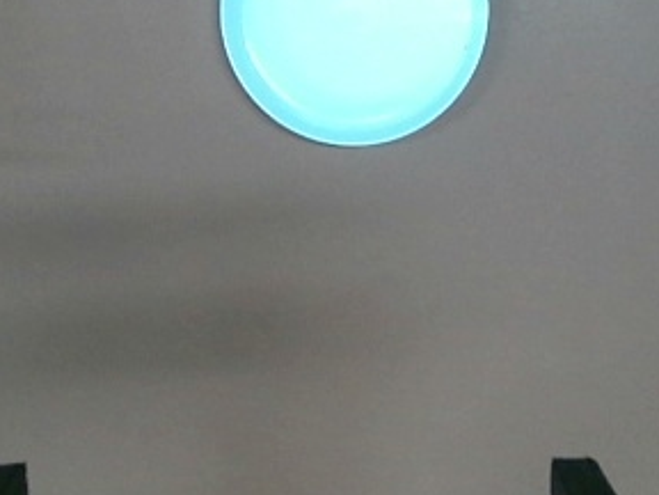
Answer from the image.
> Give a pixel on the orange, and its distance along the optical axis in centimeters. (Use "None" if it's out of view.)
None
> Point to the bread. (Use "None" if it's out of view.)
None
